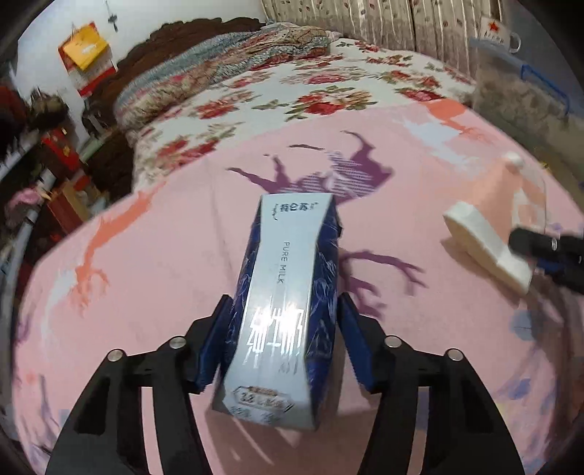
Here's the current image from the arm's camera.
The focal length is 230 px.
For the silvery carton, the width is 1.8 inches.
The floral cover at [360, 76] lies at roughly 24.3 inches from the camera.
